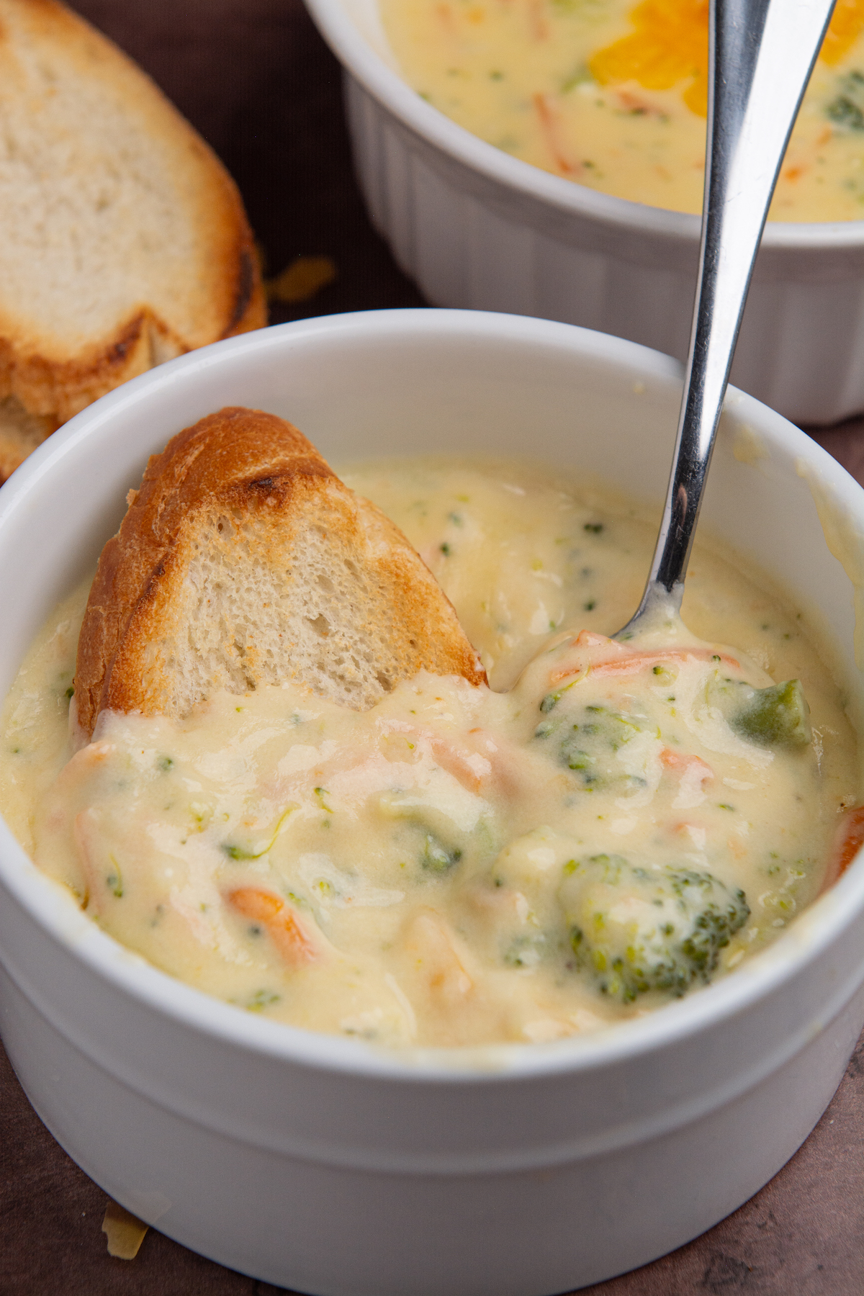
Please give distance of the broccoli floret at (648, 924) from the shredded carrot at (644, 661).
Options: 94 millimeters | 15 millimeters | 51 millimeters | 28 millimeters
51 millimeters
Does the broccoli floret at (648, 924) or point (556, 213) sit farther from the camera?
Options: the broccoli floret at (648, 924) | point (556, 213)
point (556, 213)
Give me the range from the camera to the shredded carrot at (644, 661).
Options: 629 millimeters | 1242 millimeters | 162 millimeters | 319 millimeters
319 millimeters
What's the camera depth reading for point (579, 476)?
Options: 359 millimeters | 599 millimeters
359 millimeters
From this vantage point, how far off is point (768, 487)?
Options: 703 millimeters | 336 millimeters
336 millimeters
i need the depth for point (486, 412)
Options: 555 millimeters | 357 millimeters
357 millimeters
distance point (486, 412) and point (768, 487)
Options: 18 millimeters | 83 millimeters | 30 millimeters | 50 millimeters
50 millimeters
